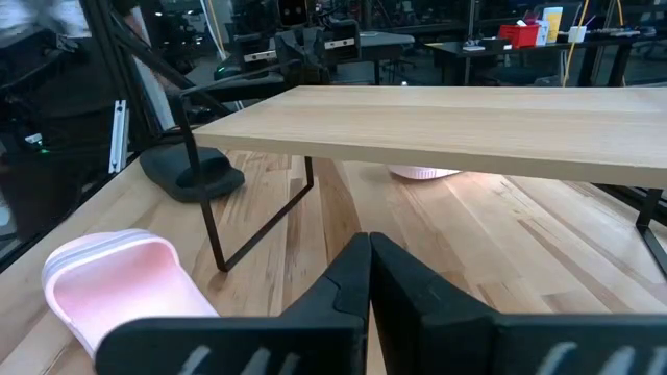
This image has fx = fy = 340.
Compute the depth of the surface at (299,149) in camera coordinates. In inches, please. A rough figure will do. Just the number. 10
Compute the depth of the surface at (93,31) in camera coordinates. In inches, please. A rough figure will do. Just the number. 24
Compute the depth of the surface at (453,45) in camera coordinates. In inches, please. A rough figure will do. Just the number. 103
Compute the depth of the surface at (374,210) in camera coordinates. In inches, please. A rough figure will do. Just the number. 18
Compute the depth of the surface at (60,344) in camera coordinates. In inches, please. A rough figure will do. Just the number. 11
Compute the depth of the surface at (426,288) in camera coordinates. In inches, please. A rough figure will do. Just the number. 3
